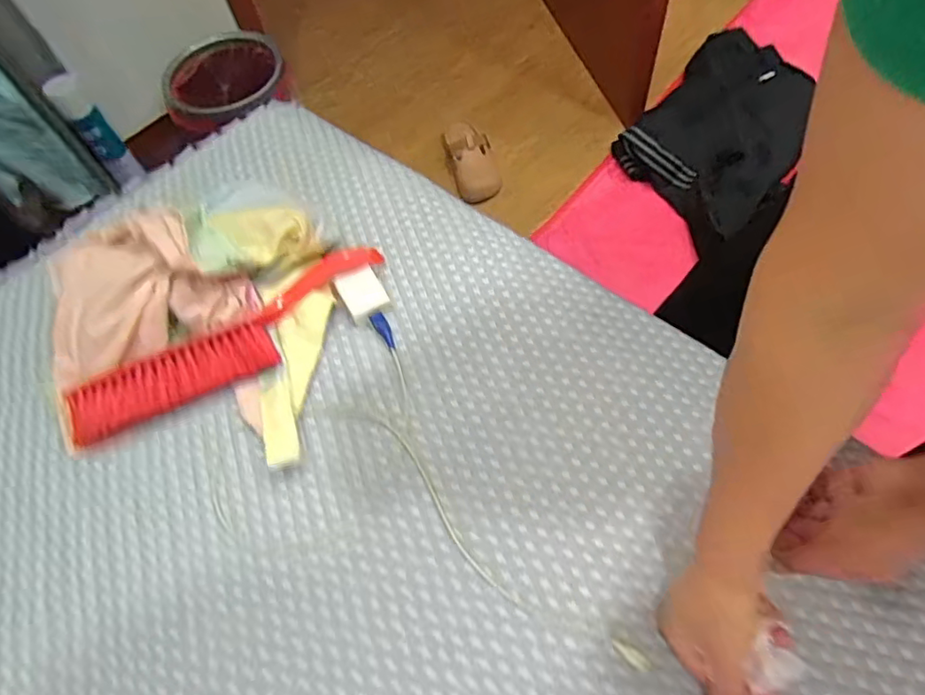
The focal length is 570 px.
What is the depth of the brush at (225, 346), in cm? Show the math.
Edges: (67, 429), (383, 261)
True span parallel to the image plane ≈ 37.7 cm
Span in the image = √((383 - 67)² + (429 - 261)²) = 358 px
Distance from the camera = focal length · true span / span in the image = 570 · 37.7 / 358 = 60.0 cm
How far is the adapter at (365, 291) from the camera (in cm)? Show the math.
Edges: (348, 272), (374, 313)
True span parallel to the image plane ≈ 5.4 cm
Span in the image = √((374 - 348)² + (313 - 272)²) = 49 px
Distance from the camera = focal length · true span / span in the image = 570 · 5.4 / 49 = 62.8 cm
